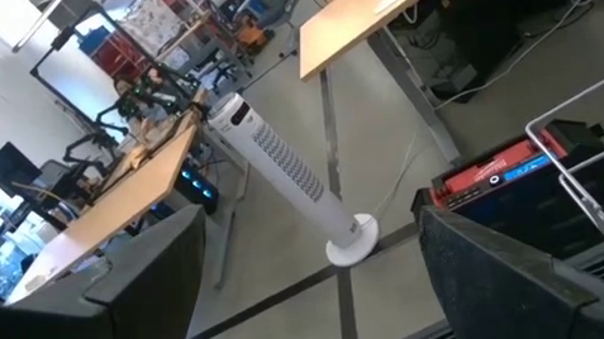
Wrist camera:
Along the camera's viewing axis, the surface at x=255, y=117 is 1.61 meters out.
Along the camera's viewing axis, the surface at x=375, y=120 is 2.60 meters out.
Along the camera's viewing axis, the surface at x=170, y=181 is 2.16 meters out.
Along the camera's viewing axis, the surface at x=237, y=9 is 4.48 meters out.
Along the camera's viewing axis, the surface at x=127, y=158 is 3.12 meters out.
